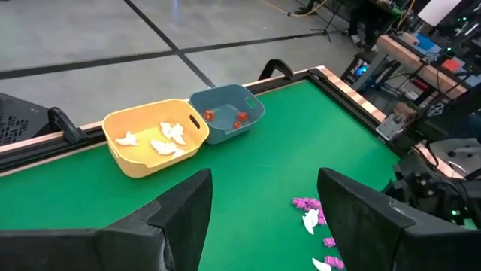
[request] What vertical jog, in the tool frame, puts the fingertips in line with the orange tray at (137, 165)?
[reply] Down 10.4 cm
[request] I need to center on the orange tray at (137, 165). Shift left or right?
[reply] Left
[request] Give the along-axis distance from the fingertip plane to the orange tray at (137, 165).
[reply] About 21.9 cm
